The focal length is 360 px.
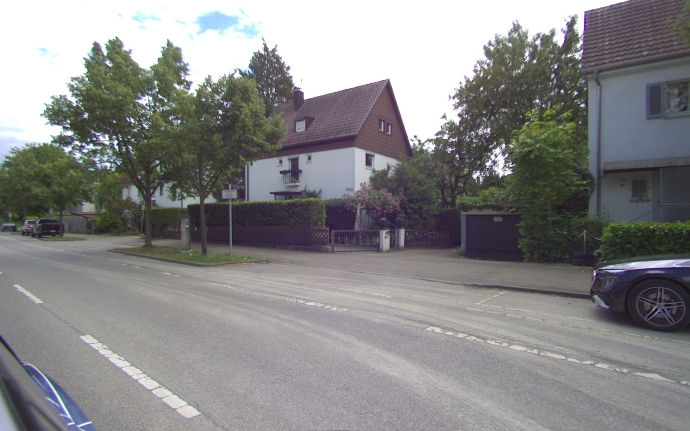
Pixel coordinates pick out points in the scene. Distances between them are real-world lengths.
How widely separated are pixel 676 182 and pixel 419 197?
11.4m

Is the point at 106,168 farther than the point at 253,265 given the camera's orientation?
Yes

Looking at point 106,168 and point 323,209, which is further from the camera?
point 106,168

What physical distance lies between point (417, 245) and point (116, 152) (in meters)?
16.4

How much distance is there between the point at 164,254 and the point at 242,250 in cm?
333

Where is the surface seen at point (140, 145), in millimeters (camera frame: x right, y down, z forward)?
(-9305, -3137, 16757)

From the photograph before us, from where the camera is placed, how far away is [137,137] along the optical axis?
56.3 feet

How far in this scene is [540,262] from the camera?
37.0ft

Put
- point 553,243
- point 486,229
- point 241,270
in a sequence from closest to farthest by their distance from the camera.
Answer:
point 241,270 → point 553,243 → point 486,229

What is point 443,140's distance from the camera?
2606 cm

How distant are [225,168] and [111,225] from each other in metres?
30.0

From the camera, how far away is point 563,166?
37.4 ft

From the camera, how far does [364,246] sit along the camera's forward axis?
19.6 meters

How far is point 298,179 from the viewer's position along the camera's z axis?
2591 cm

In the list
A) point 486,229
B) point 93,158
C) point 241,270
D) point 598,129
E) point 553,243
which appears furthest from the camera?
point 93,158

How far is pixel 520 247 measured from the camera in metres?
15.4

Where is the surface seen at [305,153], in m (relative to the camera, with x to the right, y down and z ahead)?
(-2.32, -4.00, 24.20)

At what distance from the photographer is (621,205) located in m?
12.8

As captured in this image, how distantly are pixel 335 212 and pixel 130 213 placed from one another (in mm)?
23724

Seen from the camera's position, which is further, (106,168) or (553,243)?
(106,168)

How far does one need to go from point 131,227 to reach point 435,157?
30.3 meters

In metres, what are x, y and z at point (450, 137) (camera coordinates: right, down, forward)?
(8.11, -5.43, 26.17)

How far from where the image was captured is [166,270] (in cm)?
1093
